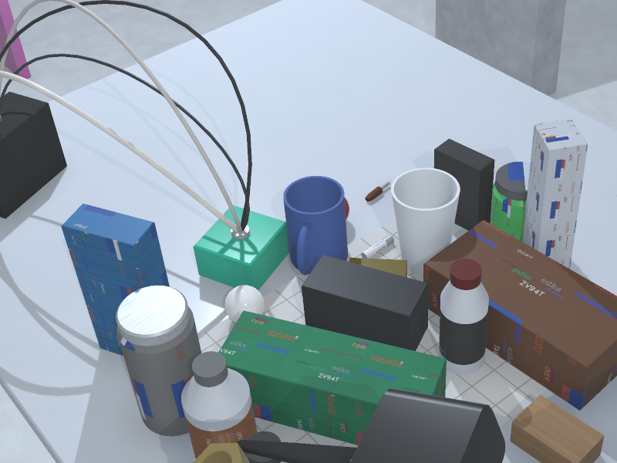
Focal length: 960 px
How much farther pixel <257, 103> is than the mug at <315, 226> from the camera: 33 centimetres.
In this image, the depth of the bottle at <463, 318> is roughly 92 centimetres.
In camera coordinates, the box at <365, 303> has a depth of 97 centimetres.
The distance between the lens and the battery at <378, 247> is 112 centimetres.
